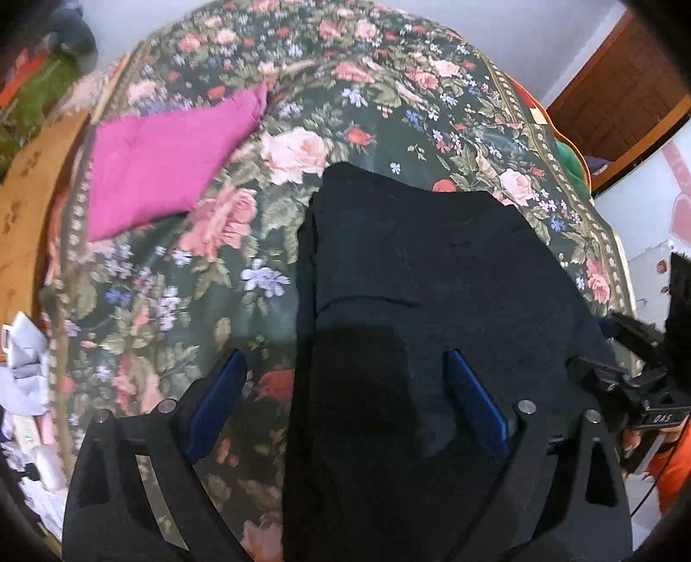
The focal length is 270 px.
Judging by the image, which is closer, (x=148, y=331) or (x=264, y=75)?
(x=148, y=331)

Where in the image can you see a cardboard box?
(26, 215)

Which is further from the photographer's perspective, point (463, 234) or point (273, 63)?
point (273, 63)

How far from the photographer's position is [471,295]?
13.8cm

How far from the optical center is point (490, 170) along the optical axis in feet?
0.834

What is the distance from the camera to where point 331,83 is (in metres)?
0.211

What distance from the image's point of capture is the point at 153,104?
23.9 cm

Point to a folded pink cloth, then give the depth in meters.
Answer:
(164, 159), 0.224 meters

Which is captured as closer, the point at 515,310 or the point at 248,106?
the point at 515,310

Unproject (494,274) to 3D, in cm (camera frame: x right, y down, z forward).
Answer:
(9.5, -0.3, 15.2)

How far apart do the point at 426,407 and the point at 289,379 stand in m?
0.074

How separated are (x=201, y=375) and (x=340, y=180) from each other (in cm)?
13.8

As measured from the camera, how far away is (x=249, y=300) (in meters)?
0.143

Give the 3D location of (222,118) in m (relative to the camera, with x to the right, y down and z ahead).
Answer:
(-0.152, -0.196, 0.257)

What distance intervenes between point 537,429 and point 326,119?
0.782 ft

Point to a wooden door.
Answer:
(626, 100)

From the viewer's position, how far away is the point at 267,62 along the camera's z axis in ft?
1.042

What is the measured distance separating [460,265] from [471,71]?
43.5 cm

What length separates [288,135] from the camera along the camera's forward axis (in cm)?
18.4

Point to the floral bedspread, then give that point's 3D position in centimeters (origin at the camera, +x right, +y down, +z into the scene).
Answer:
[302, 108], at (-3.8, -14.8, 19.5)

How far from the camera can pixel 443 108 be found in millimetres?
306
